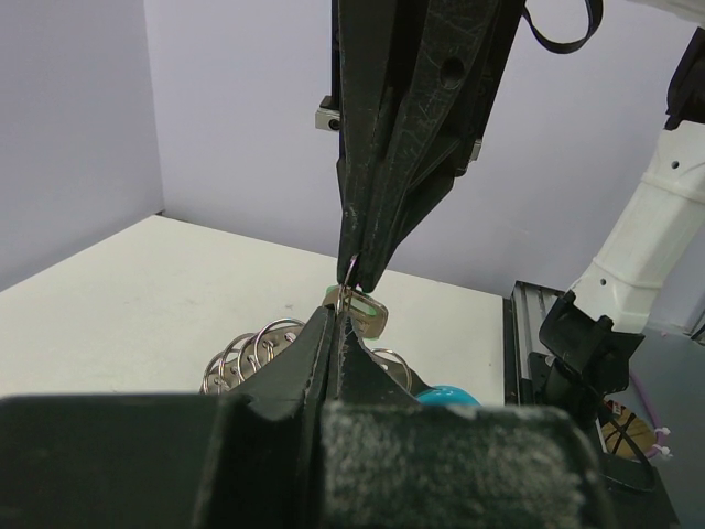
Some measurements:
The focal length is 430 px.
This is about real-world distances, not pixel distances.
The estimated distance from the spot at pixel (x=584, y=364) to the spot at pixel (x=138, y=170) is 81.7 cm.
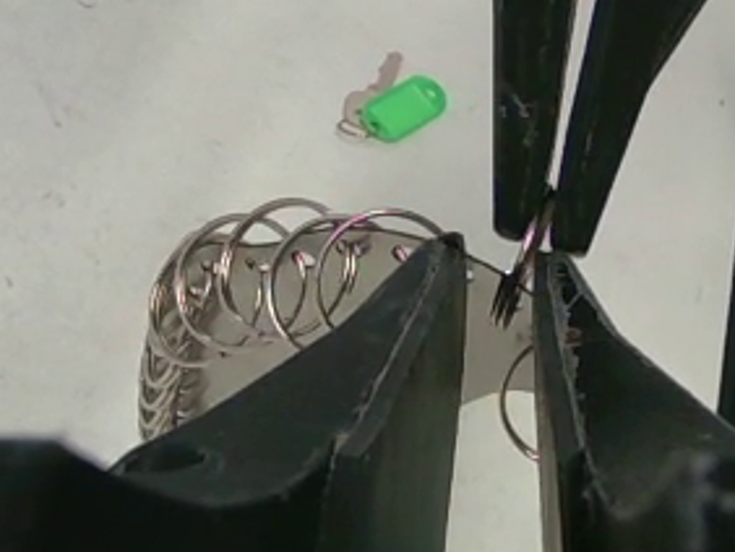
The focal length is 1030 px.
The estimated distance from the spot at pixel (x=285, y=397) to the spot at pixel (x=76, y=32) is 37.8 cm.
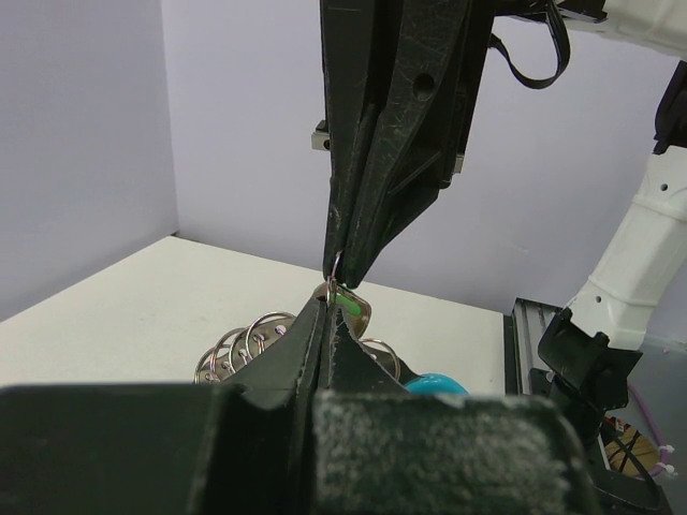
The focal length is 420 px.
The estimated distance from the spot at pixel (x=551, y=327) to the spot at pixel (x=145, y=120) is 77.5 cm.
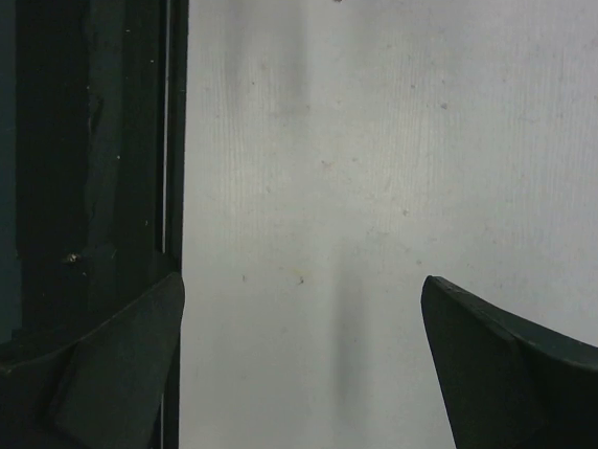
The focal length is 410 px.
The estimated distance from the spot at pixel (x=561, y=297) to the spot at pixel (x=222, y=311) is 28.8 cm.
